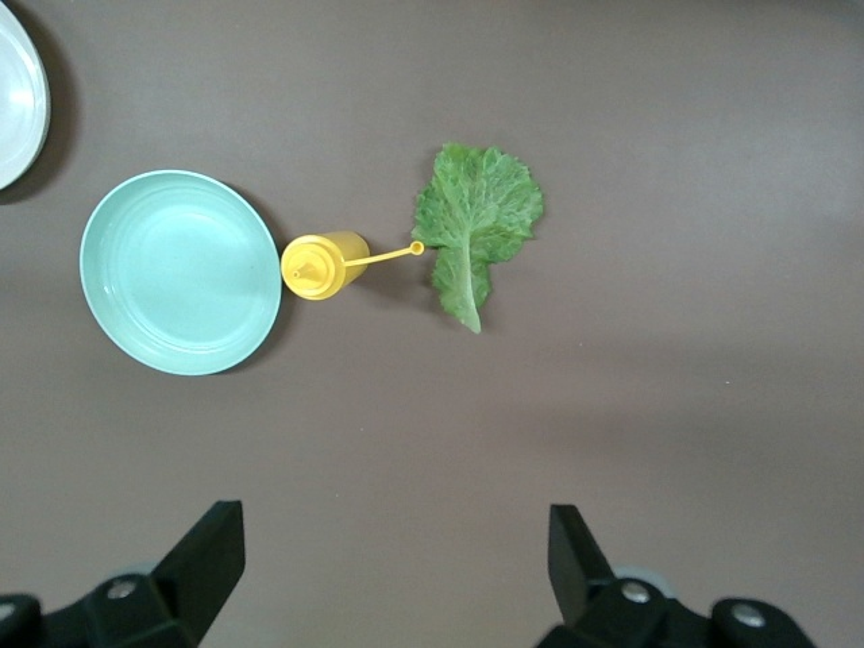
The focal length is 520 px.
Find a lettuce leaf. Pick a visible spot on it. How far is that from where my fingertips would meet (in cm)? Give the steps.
Where the fingertips would meet: pixel (401, 516), depth ≈ 16.4 cm
Lettuce leaf: pixel (481, 201), depth ≈ 48.5 cm
Ahead = object depth - fingertip depth = 48.5 - 16.4 = 32.1 cm
Right of the fingertips ≈ 5.3 cm
Down from the fingertips ≈ -17.5 cm
Straight-line distance = √(ahead² + right² + down²) = √(32.1² + 5.3² + (-17.5)²) = 36.9 cm
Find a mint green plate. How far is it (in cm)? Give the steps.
Position in the image: (181, 280)
Edge pixels: (180, 170), (180, 373)
Apparent size = 373 - 170 = 203 px
Actual size ≈ 19.8 cm
Distance = focal length · actual size / apparent size = 520 · 19.8 / 203 = 50.7 cm
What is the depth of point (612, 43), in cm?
46.9
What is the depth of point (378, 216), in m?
0.509
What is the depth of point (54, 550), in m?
0.599
